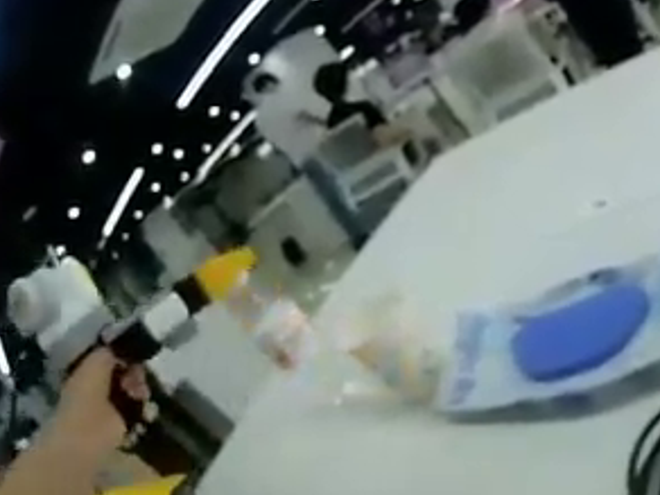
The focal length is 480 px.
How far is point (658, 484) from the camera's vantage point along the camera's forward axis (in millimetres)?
166

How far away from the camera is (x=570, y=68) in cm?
231.6

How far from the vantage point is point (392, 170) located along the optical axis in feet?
9.674

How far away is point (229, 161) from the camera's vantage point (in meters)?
5.481

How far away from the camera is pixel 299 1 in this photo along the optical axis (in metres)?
5.290

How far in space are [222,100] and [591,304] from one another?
18.286ft

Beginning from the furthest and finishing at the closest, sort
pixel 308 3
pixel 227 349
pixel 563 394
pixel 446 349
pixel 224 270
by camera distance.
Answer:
pixel 308 3 → pixel 227 349 → pixel 446 349 → pixel 224 270 → pixel 563 394

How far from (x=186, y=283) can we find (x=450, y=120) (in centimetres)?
360.6

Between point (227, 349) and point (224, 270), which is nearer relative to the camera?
point (224, 270)

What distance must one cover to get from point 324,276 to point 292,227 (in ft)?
3.558

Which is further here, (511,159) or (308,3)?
(308,3)

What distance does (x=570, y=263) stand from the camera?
1.272ft

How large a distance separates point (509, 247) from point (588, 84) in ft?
1.894

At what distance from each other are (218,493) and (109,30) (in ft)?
10.163

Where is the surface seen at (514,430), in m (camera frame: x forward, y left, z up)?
(0.280, -0.116, -0.121)

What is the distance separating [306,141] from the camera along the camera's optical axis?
375.1 centimetres

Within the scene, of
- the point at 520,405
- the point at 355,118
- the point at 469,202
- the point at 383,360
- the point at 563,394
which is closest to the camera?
the point at 563,394

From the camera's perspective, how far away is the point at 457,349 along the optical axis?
370 mm

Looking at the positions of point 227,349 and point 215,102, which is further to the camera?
point 215,102

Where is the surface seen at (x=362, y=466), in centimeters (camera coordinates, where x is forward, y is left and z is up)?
(37.0, -1.9, -18.0)

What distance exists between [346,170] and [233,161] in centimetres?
278.2

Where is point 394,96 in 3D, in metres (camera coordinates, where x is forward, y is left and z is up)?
(3.549, -0.451, 1.164)

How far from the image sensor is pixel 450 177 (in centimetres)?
93.4
